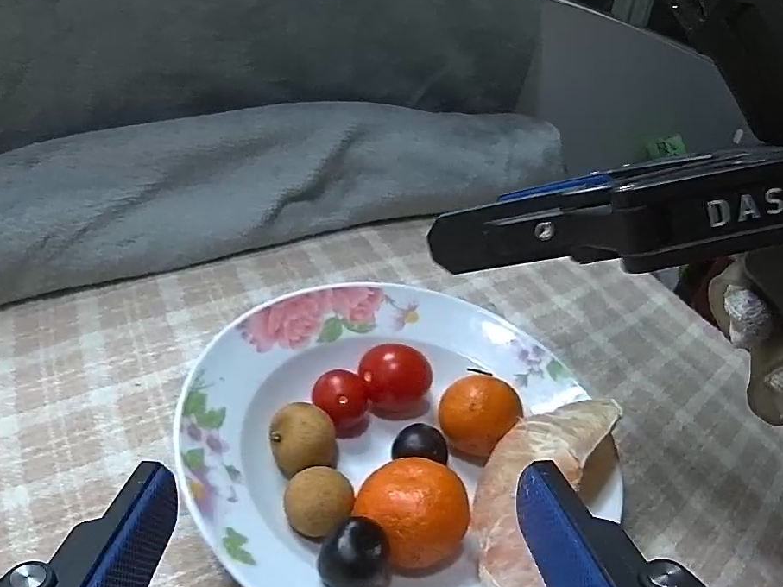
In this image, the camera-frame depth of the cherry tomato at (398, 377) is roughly 22cm.
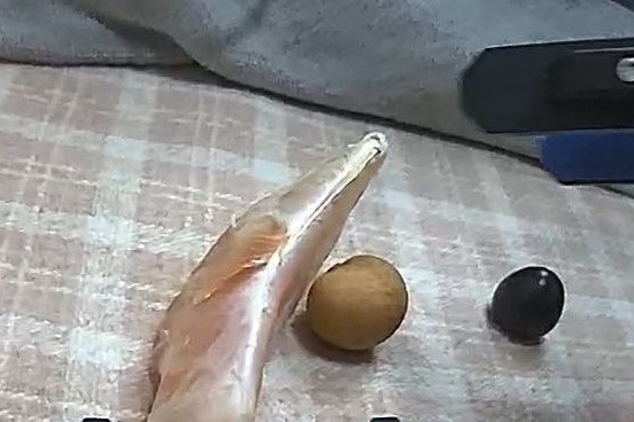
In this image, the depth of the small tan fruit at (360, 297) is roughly 18cm.
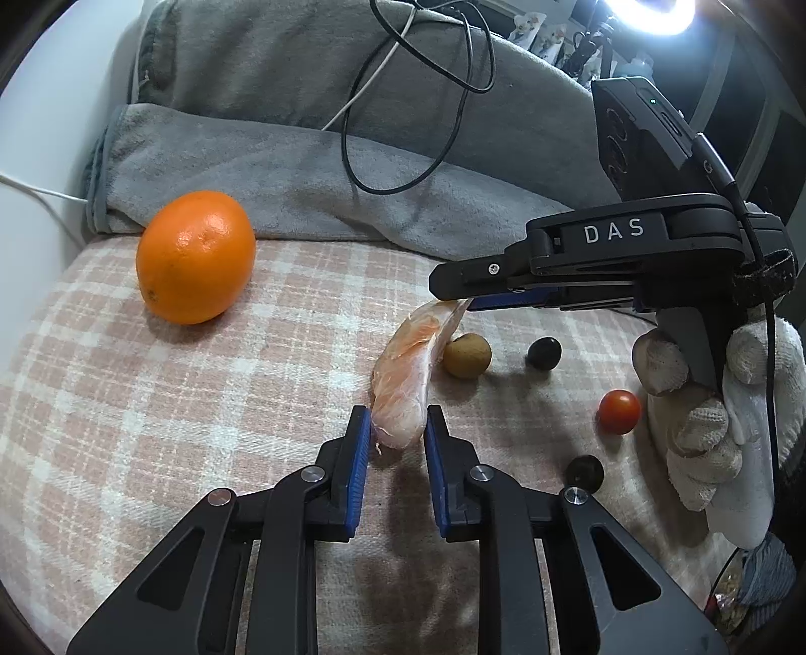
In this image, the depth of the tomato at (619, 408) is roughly 16cm.
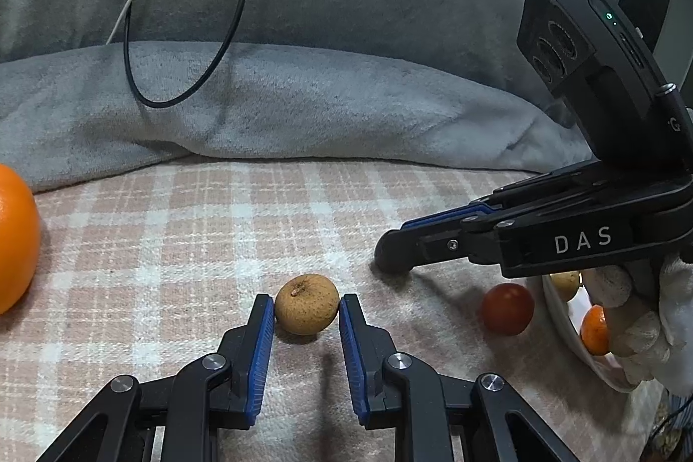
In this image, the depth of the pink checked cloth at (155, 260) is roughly 14cm.
